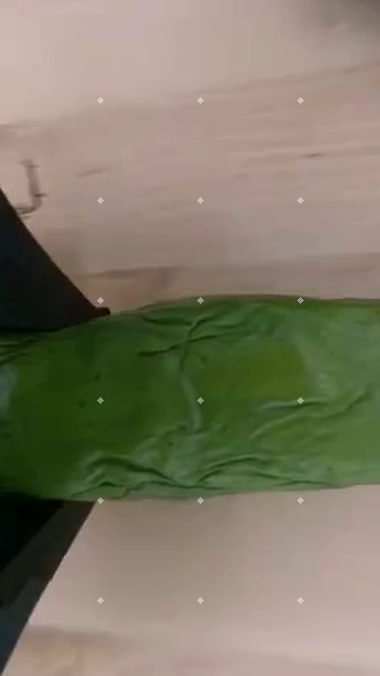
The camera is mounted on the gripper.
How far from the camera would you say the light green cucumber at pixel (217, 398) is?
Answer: 3.0 in
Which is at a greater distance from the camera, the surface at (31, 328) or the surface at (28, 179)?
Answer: the surface at (28, 179)
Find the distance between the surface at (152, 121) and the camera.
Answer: 5.0 in
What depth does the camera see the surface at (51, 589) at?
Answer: 4.6 in
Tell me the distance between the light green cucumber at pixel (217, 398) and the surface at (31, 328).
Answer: 1.3 in
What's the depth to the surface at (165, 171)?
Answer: 4.9 in
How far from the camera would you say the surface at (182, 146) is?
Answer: 4.9 in
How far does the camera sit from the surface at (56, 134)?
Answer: 5.2 in
